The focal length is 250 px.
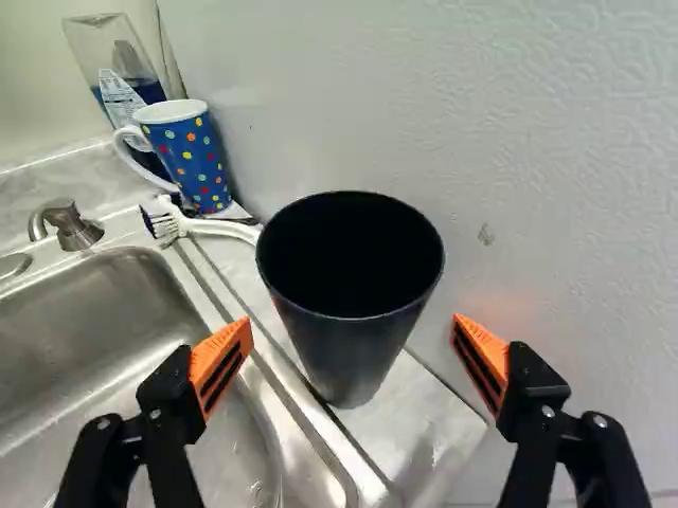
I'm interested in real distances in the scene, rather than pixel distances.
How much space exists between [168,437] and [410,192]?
0.557 ft

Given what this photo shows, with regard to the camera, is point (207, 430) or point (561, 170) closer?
point (561, 170)

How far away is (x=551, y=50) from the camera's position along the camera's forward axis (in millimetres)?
86

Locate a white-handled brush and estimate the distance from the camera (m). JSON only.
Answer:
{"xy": [217, 229], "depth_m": 0.357}

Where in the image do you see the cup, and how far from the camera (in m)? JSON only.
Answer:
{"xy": [355, 343], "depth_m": 0.107}

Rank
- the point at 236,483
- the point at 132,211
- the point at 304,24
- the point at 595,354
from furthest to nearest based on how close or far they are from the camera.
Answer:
1. the point at 132,211
2. the point at 236,483
3. the point at 304,24
4. the point at 595,354

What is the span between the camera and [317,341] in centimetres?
11.2

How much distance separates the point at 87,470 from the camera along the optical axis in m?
0.082

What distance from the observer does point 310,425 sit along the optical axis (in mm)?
213

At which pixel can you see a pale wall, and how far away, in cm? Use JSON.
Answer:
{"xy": [561, 191], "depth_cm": 10.3}

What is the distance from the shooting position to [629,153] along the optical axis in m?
0.083

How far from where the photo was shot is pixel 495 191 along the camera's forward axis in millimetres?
123

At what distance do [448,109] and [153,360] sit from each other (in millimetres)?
556

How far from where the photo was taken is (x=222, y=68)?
0.269 m

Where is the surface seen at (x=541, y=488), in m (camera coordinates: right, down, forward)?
(0.062, 0.072, 0.078)

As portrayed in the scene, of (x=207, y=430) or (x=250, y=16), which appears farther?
(x=207, y=430)

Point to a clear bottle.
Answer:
(122, 74)

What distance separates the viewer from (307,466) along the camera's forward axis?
0.195m

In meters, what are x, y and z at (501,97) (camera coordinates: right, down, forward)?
(0.063, -0.069, 0.103)

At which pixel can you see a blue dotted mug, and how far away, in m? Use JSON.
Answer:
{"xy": [192, 159], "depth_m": 0.338}

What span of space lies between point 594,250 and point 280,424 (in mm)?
242

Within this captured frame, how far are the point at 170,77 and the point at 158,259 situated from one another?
279 mm
